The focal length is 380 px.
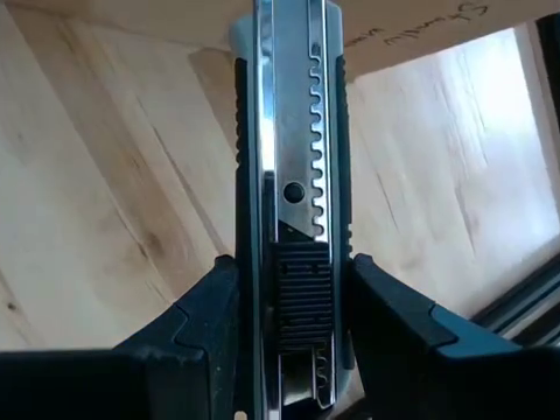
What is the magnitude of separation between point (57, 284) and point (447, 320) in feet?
0.824

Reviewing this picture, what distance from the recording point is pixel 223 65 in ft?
0.875

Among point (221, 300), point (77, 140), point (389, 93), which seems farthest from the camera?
point (389, 93)

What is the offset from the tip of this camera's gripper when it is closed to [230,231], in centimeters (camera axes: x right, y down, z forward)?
(-4.3, -0.2, 17.4)

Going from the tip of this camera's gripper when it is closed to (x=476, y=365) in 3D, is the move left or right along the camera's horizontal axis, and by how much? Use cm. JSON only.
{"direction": "right", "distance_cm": 2.1}

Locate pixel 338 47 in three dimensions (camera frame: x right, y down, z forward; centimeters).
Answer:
(1.6, -4.4, 10.3)

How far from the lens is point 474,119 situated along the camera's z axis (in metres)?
0.357

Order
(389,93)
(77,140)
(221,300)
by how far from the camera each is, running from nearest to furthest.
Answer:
(221,300) → (77,140) → (389,93)

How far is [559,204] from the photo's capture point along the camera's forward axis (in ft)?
1.355

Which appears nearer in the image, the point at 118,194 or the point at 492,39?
the point at 118,194

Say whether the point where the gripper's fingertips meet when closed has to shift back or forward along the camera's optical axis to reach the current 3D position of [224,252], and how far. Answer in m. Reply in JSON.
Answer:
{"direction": "forward", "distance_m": 0.174}

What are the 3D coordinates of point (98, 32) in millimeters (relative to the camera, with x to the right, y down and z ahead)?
(-117, -114, 235)

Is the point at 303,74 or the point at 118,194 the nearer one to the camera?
the point at 303,74

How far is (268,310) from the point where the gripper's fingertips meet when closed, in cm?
1.9

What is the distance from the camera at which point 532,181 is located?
394 mm

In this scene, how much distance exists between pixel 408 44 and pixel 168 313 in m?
0.218

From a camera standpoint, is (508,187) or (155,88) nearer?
(155,88)

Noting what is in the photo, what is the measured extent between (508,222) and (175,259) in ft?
1.077

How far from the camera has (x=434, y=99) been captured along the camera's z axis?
0.338 meters

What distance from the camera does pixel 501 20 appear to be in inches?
7.33

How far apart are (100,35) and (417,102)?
253mm

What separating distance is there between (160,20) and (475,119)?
0.939ft

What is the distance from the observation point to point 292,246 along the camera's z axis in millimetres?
94

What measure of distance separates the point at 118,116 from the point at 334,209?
0.657 ft

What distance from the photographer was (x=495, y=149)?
14.57 inches

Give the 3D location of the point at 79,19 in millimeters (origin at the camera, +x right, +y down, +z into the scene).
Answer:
(-127, -121, 230)

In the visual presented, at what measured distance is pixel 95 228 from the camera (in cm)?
24.8
